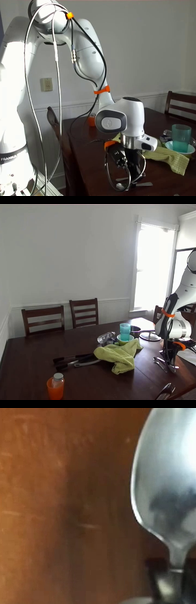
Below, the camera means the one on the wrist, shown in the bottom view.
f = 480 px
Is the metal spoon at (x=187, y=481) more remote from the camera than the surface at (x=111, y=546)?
no

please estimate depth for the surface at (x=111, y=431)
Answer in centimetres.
16.9 centimetres

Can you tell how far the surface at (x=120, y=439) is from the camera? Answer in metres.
0.170 metres

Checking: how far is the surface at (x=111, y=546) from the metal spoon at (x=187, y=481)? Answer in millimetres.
42 millimetres

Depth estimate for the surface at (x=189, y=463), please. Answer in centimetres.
15.2 centimetres

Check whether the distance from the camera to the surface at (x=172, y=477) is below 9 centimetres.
no

